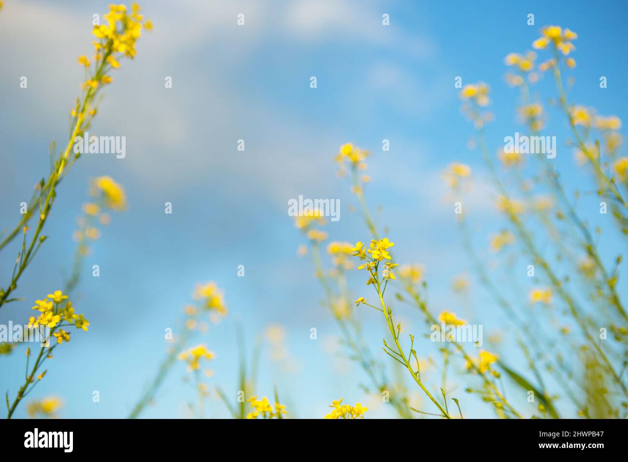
**How much distance separates the camera from the out-of-focus yellow flower at <346, 410>? In cm, please.**
The distance from the camera to the out-of-focus yellow flower at <346, 410> is 45.1 centimeters.

